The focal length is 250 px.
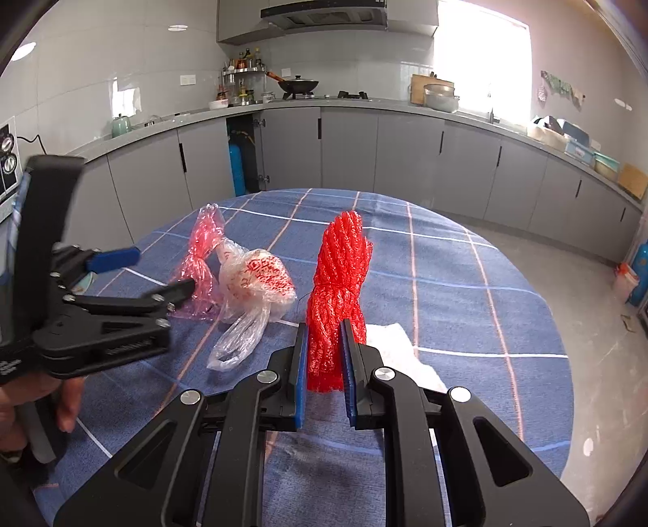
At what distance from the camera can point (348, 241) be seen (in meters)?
0.152

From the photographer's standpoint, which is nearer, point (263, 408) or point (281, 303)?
point (263, 408)

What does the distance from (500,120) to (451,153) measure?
0.802 m

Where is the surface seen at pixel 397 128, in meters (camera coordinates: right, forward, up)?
(0.493, 1.376, 0.883)

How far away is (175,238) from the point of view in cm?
32.7

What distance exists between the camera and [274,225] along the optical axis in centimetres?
35.7

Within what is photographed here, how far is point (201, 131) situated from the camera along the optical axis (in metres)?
1.042

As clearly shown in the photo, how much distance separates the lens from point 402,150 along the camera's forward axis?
145.4 centimetres

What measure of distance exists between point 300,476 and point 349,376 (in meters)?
0.098

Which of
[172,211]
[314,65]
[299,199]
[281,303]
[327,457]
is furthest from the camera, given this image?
[314,65]

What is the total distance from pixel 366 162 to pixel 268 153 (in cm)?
72.4

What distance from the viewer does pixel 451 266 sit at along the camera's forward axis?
27.4 cm

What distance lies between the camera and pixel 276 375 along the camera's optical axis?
0.256 ft

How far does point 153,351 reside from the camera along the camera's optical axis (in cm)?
11.2

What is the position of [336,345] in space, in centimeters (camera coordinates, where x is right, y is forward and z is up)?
(0.8, 11.4, -3.7)

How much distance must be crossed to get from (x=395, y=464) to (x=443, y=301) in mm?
218

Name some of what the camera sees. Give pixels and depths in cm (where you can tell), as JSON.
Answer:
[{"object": "blue checked tablecloth", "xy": [466, 284], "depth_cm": 24.8}, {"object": "white foam sheet", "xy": [401, 349], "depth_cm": 17.2}, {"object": "red mesh net", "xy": [338, 276]}, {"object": "pink bag", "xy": [201, 251]}]

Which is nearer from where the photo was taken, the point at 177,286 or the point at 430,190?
the point at 177,286
